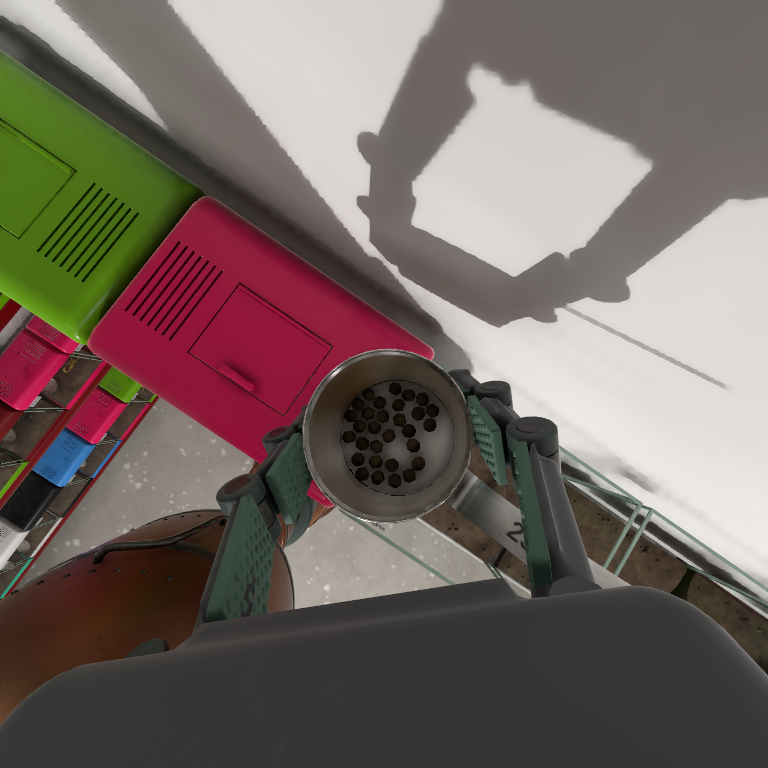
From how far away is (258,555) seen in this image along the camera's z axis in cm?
9.9

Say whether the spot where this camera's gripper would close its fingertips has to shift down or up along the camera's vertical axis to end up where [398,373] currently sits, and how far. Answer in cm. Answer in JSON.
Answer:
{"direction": "up", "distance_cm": 2.4}

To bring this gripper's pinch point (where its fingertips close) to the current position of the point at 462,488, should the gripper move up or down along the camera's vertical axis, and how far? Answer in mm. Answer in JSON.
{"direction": "down", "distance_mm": 28}

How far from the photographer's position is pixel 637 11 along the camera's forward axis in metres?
0.06

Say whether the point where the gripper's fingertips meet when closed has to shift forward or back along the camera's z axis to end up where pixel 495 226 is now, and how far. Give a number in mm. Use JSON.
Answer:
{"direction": "back", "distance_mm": 48}

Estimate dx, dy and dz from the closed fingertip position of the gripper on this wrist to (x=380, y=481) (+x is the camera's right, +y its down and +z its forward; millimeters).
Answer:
(-4, 38, 12)

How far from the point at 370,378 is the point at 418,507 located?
7.8cm

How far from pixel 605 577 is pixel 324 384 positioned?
0.14 metres

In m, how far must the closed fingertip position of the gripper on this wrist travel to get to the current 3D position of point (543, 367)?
0.11

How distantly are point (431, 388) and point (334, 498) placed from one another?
0.08 m

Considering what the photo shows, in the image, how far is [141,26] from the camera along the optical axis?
0.473ft

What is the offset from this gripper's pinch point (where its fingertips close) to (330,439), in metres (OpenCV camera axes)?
(-0.033, 0.014, 0.010)

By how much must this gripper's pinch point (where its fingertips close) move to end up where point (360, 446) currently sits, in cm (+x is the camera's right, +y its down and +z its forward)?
(-1.6, 1.9, 1.7)

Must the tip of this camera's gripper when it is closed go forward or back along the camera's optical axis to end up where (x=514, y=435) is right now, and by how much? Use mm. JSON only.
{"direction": "back", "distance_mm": 67}

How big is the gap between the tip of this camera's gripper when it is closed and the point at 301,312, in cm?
11.6

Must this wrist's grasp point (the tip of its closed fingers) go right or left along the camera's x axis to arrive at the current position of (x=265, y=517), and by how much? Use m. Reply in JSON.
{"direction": "left", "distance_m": 0.046}

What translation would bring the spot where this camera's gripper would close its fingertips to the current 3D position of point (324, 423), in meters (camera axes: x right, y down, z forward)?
(-0.035, 0.003, 0.002)

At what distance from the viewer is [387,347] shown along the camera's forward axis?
0.24 meters

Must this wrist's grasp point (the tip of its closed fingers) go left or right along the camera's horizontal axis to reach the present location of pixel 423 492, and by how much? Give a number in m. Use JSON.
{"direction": "right", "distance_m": 0.020}

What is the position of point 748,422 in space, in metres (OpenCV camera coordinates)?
(0.156, 0.016, 0.133)
